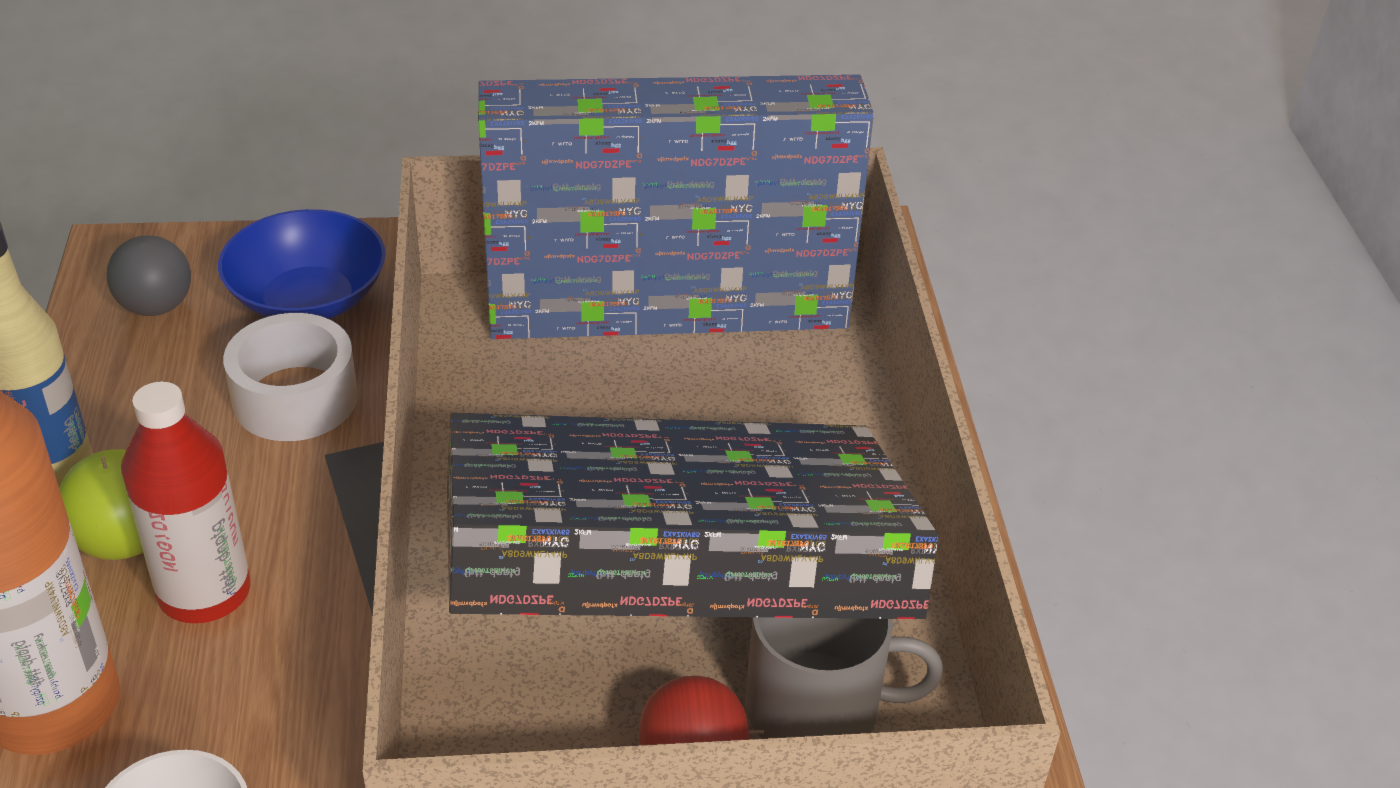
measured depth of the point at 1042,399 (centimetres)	242.4
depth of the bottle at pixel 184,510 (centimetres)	108.9
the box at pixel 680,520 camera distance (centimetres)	100.6
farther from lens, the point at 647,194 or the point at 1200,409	point at 1200,409
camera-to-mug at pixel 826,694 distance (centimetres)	104.8
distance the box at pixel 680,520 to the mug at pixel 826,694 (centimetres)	15.0
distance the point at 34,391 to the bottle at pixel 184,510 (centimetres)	17.0
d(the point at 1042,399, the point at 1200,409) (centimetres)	22.8
